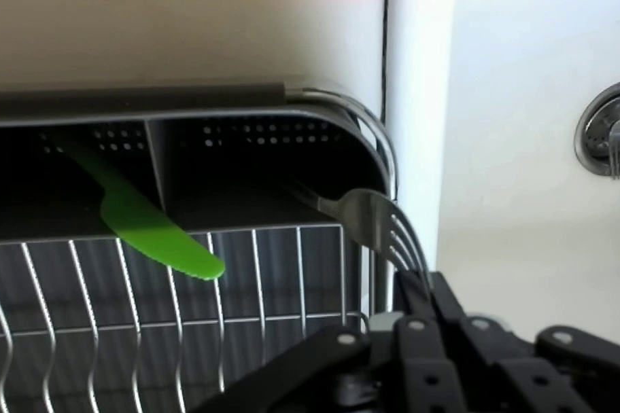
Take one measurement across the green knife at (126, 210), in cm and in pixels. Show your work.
Physical span: about 2.3 cm
Edges: (110, 229), (142, 193)
Span in pixels = sqrt((142 - 110)^2 + (229 - 193)^2) = 48 px
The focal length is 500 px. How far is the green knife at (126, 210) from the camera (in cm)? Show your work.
Distance = focal length * physical span / span in pixels = 500 * 2.3 / 48 = 24.0 cm
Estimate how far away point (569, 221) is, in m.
0.610
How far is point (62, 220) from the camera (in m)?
0.230
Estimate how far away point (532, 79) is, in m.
0.534
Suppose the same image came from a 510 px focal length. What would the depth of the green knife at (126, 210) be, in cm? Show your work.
Distance = focal length * physical span / span in pixels = 510 * 2.3 / 48 = 24.4 cm
